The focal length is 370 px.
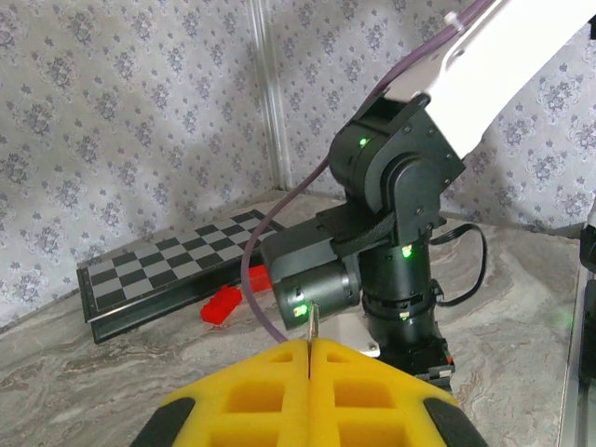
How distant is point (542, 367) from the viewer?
403 millimetres

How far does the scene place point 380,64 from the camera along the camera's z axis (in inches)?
31.34

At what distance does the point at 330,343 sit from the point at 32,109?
699 millimetres

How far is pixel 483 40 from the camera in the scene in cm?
22.4

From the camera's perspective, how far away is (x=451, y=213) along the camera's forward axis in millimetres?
827

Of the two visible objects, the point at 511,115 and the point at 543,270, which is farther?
the point at 511,115

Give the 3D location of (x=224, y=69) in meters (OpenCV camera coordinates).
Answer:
(-0.187, -0.372, 0.873)

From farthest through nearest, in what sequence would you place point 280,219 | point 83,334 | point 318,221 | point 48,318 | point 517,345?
point 280,219, point 48,318, point 83,334, point 517,345, point 318,221

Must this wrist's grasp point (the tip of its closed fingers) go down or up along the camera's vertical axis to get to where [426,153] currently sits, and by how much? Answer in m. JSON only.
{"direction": "up", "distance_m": 0.080}

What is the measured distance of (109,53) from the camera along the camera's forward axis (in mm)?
662

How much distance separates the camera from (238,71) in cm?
90.8

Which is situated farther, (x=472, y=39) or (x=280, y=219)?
(x=280, y=219)

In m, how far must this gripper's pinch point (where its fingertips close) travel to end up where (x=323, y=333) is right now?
0.250

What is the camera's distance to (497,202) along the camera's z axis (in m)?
0.759

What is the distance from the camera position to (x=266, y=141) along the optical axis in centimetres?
102.9

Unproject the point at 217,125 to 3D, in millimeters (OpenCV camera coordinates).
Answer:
(-206, -240, 883)

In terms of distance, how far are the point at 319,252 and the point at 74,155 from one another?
0.590 m

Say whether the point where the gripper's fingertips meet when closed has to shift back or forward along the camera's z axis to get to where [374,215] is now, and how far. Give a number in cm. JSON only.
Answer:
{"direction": "forward", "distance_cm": 15.8}

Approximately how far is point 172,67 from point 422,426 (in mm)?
850

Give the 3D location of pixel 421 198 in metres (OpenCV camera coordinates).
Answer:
(0.074, -0.016, 0.229)

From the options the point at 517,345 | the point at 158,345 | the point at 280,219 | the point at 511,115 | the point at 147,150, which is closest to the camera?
the point at 517,345

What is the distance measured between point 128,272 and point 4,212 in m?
0.210

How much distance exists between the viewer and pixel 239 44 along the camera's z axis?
2.943ft

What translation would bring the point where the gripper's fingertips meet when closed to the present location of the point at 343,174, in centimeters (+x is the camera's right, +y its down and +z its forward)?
(2.7, -7.0, 16.4)

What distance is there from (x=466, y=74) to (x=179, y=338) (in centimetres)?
47.0

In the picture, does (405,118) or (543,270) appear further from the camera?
(543,270)

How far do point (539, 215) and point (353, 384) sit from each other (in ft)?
2.616
